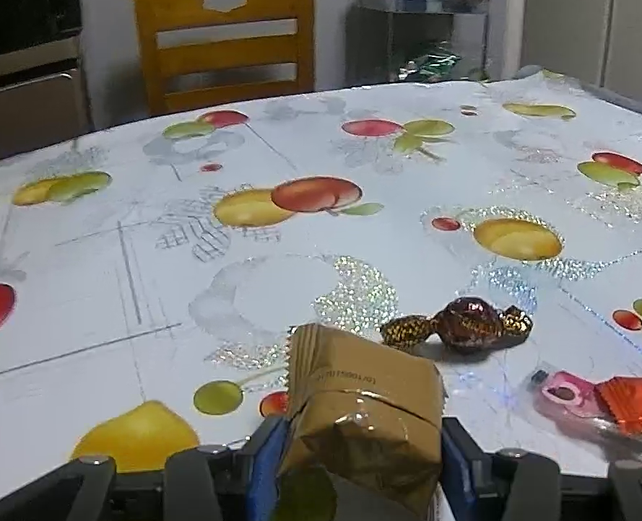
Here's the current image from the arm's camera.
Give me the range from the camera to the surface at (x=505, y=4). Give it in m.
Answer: 1.568 meters
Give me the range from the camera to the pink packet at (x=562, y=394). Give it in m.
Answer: 0.190 meters
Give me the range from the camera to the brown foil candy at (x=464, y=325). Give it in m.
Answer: 0.210 meters
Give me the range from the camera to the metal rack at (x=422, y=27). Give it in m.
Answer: 1.388 meters
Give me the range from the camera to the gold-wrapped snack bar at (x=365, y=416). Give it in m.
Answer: 0.130 meters
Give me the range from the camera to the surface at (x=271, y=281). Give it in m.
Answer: 0.272 meters
